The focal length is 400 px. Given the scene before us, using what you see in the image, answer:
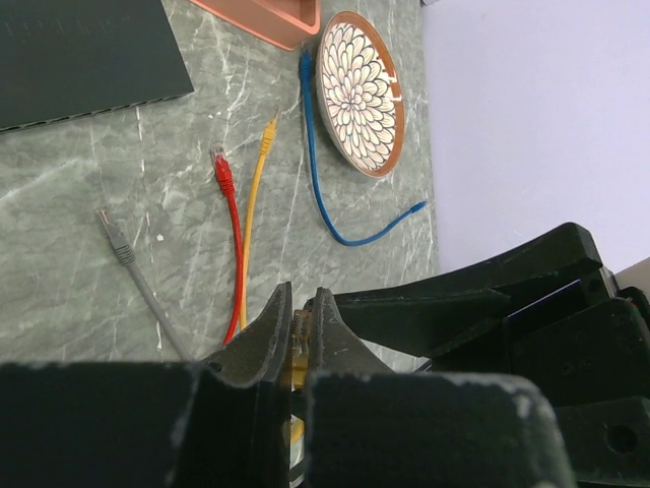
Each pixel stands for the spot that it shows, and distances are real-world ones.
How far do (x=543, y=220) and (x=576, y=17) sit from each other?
33.7cm

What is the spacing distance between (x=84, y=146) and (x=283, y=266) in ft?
0.71

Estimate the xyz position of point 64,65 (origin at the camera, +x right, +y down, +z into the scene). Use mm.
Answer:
(-157, -110, 239)

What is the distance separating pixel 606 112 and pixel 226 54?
614 mm

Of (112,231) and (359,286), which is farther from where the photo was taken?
(359,286)

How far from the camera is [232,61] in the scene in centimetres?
37.7

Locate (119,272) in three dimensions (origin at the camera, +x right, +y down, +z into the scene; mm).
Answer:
(-147, 19, 285)

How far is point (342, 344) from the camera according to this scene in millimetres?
90

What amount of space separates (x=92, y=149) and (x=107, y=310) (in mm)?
112

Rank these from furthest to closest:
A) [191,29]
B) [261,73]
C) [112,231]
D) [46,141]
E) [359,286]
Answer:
1. [359,286]
2. [261,73]
3. [191,29]
4. [112,231]
5. [46,141]

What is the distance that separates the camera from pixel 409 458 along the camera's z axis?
0.03m

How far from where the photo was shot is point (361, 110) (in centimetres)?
54.7

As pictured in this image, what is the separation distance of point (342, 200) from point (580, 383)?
0.40 meters

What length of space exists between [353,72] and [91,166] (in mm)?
376

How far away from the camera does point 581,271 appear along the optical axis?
0.15 meters

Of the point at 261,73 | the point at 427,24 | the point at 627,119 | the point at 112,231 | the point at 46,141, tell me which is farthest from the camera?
the point at 427,24

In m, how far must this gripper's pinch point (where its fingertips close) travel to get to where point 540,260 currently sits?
0.09

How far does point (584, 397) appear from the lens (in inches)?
5.21

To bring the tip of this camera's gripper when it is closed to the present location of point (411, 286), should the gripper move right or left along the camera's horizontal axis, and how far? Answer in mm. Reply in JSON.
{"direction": "right", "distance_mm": 45}

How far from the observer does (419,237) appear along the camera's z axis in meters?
0.71

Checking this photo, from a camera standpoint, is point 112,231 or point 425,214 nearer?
point 112,231

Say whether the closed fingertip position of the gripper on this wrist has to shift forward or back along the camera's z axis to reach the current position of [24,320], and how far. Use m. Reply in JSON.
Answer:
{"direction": "forward", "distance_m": 0.089}

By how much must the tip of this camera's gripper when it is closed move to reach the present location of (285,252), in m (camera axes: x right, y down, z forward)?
(-0.035, -0.011, 0.279)

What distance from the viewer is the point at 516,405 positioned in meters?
0.03

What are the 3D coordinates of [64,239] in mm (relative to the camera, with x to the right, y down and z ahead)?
(-169, -5, 257)

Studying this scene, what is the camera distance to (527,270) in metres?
0.15

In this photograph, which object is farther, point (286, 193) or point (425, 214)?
point (425, 214)
